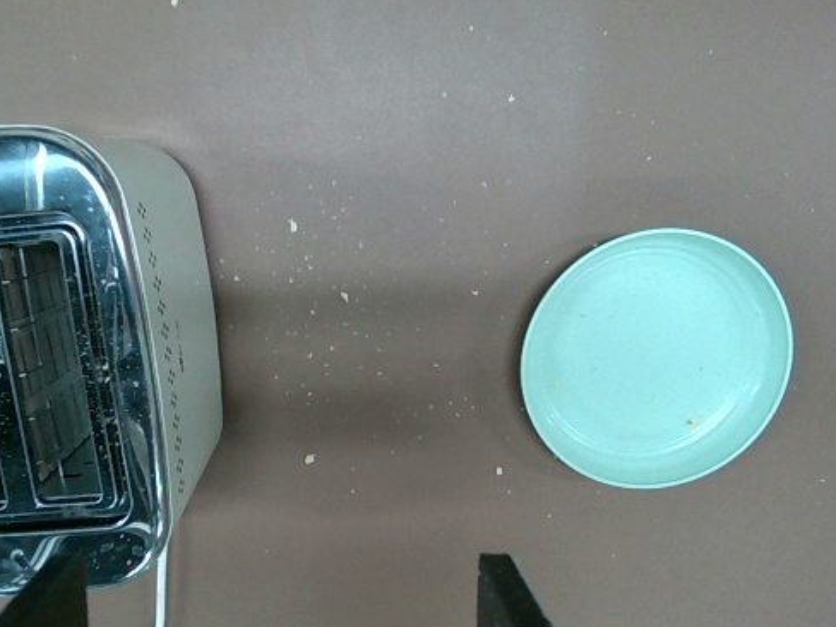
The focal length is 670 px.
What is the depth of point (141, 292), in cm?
33.2
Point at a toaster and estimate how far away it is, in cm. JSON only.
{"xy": [71, 232], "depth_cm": 31.8}
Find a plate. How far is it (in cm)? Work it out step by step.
Position in the image: (656, 352)
Edge pixels: (559, 456), (754, 261)
Size in the image = √((754 − 559)² + (456 − 261)²) = 276 px
True size ≈ 19.9 cm
Depth = focal length × true size / size in the image = 670 × 19.9 / 276 = 48.3 cm
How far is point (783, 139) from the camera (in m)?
0.473
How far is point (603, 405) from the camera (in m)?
0.511
